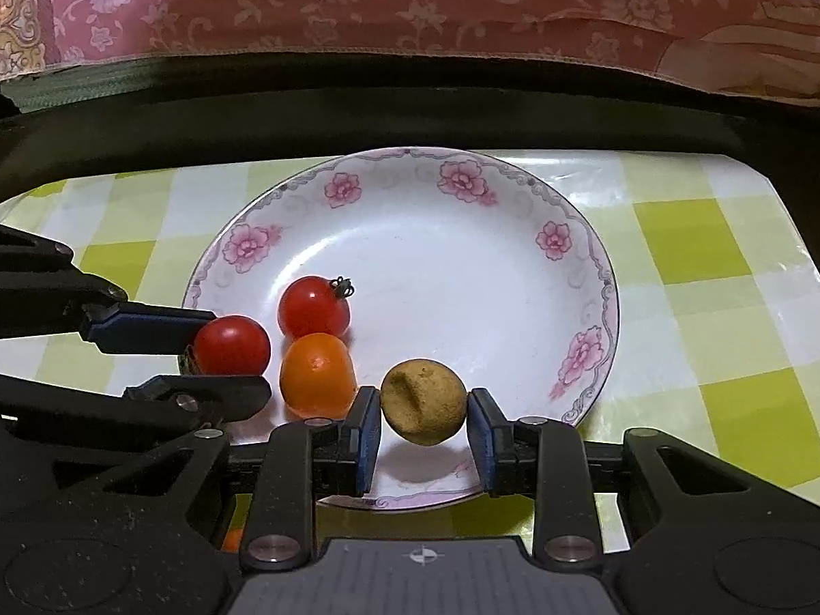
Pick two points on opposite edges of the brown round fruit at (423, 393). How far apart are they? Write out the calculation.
True span ≈ 2.6 cm
Opposite edges: (423, 358), (423, 446)
Span in the image = 446 - 358 = 88 px
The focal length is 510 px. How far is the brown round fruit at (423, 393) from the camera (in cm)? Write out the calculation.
Depth = focal length * true span / span in the image = 510 * 2.6 / 88 = 15.1 cm
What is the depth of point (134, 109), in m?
0.292
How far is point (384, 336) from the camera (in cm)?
21.9
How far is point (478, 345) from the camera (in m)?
0.212
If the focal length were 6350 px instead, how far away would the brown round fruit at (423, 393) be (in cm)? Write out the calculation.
Depth = focal length * true span / span in the image = 6350 * 2.6 / 88 = 187.6 cm
